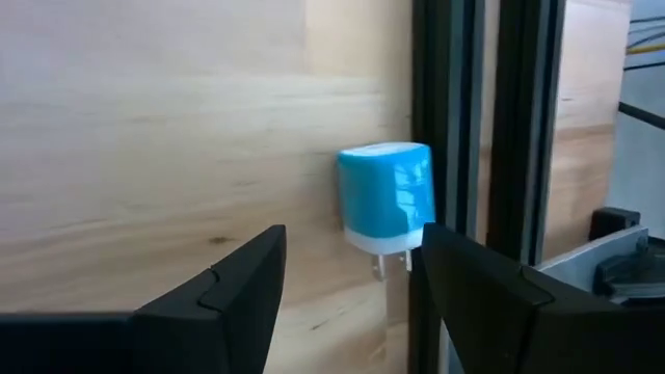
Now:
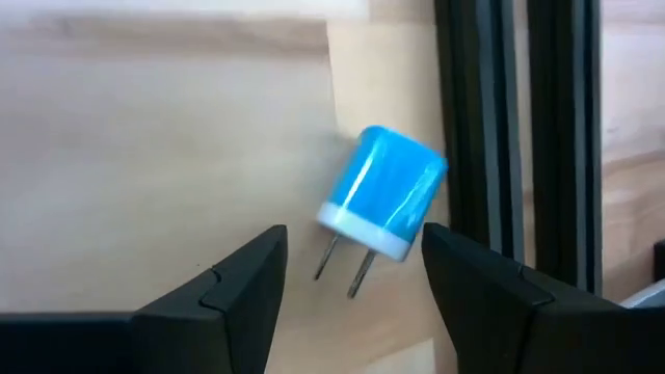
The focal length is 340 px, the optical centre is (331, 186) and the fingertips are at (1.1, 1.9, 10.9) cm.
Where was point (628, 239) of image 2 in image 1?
[570, 203]
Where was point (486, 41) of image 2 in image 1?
out of view
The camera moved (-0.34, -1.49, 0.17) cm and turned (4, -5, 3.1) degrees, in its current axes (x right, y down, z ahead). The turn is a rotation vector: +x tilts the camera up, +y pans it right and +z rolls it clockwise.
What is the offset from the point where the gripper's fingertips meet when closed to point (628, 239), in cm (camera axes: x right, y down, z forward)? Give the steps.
In image 1: (570, 203)
Lens distortion: small
Without the rotation = (570, 203) rotated by (-4, 5, -3.1) degrees = (620, 214)
Parallax in y = 214 − 239 = -25 px
Pixels from centre = 214 − 186 = 28 px
Depth = (focal length × move down − pixels from centre × move ahead) / parallax = (340 × (-1.49) − 28 × 0.17) / (-25) = (-506.6 − 4.76) / (-25) = -511.36 / (-25) = 20.5 cm
Right of the camera ≈ 18.2 cm
Down from the camera ≈ 3.2 cm
Offset = (right, down, depth) − fingertips = (18.2, 3.2, 20.5) − (1.1, 1.9, 10.9) = (17.1, 1.3, 9.6) cm
Between the fingers? no
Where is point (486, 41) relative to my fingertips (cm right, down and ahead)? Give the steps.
In image 1: out of view, so can't triangulate
Depth by eye ≈ 13.0 cm
Right of the camera = (x − centre x) × depth / focal length = (486 − 331) × 13.0 / 340 = 5.9 cm
Down from the camera = (y − centre y) × depth / focal length = (41 − 186) × 13.0 / 340 = -5.5 cm
Offset = (right, down, depth) − fingertips = (5.9, -5.5, 13.0) − (1.1, 1.9, 10.9) = (4.8, -7.4, 2.1) cm
Between the fingers? no
